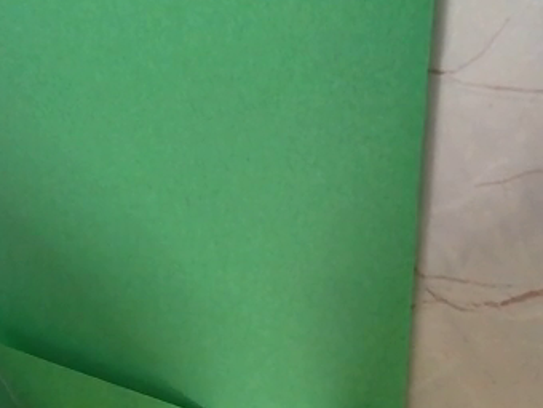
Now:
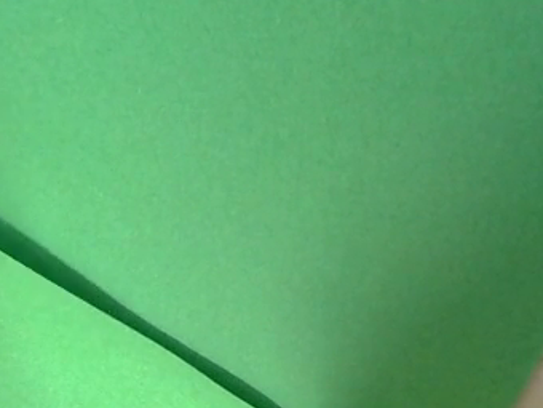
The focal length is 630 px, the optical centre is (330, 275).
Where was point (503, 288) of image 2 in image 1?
[371, 247]
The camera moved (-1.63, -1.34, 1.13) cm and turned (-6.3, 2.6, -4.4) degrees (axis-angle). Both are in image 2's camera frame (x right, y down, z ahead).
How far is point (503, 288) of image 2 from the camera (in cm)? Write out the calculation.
In image 1: (371, 247)
Lens distortion: small
Without the rotation = (371, 247) rotated by (6.3, -2.6, 4.4) degrees = (347, 179)
Shift in x = 347 - 503 = -156 px
Pixels from centre = 347 - 330 = 17 px
Depth = (focal length · move right - pixels from centre · move ahead) / shift = (630 · (-1.63) - 17 · 1.13) / (-156) = (-1026.9 - 19.21) / (-156) = -1046.11 / (-156) = 6.7 cm
